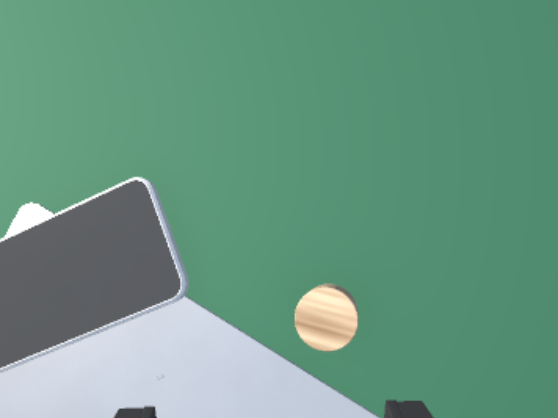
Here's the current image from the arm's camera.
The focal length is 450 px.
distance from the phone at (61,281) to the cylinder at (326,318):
149 mm
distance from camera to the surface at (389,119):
236 mm
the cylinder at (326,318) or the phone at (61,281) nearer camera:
the cylinder
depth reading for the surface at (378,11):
243 mm
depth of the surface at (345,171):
237 mm
